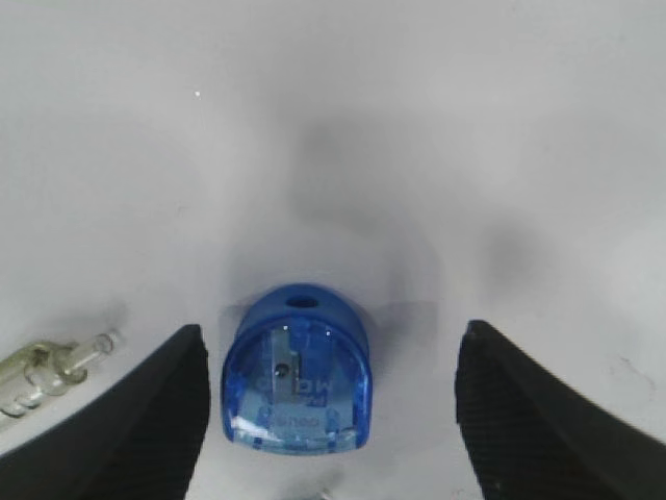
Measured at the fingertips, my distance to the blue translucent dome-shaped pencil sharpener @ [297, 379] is 1.2 cm.
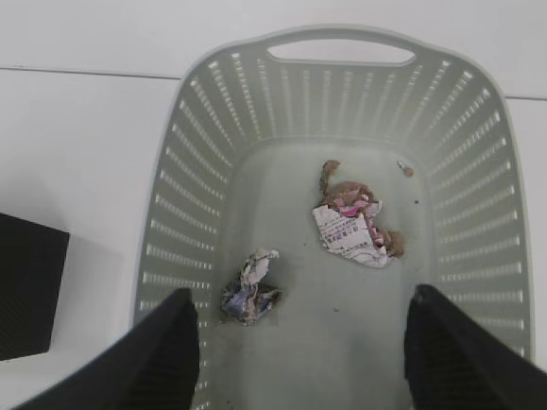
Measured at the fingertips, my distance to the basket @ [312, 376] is 16.1 cm.
